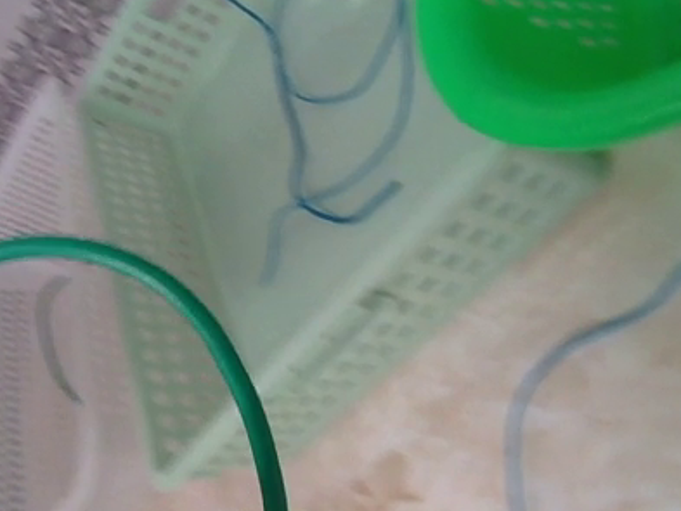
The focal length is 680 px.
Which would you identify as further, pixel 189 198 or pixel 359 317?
pixel 189 198

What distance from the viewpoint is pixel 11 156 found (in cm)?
57.0

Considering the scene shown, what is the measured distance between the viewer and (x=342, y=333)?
276 millimetres

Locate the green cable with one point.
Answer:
(156,274)

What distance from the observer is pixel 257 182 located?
18.10 inches

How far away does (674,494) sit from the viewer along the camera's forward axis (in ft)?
0.782

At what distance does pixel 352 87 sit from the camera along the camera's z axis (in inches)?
15.91

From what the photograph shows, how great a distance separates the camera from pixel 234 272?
1.504ft

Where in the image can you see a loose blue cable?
(590, 329)

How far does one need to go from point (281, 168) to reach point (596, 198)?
0.215m

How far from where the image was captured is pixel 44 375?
619 millimetres

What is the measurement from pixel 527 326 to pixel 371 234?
0.107 meters

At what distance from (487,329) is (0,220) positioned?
1.655ft

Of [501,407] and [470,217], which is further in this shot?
[501,407]

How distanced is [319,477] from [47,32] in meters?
0.494

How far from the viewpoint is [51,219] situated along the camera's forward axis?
629mm

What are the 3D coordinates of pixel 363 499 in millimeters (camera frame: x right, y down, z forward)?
(11, 123, 340)

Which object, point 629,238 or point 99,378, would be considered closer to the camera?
point 629,238

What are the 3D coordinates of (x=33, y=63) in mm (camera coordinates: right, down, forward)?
(-300, -189, 652)
